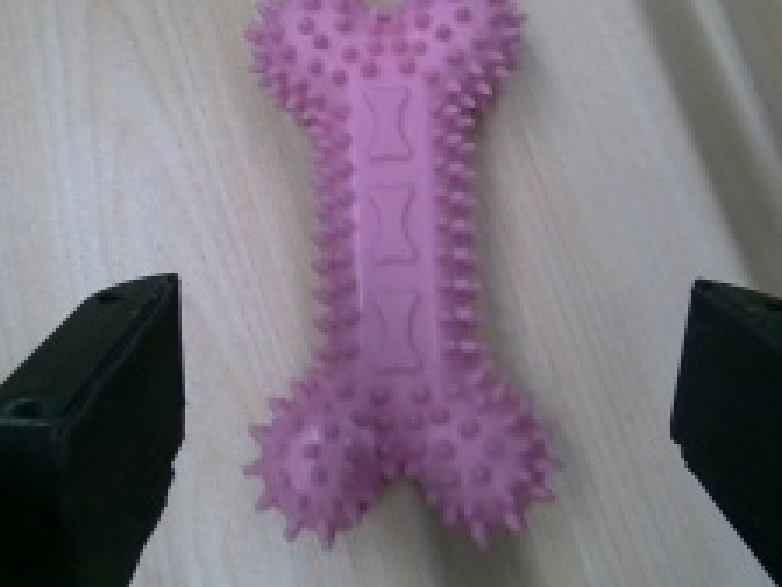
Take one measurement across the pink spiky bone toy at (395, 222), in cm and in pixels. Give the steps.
True span: about 9.5 cm
Opposite edges: (391, 9), (401, 474)
Span in the image = sqrt((401 - 391)^2 + (474 - 9)^2) = 465 px
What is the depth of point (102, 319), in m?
0.085
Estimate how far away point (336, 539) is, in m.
0.163
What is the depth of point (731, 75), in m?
0.175
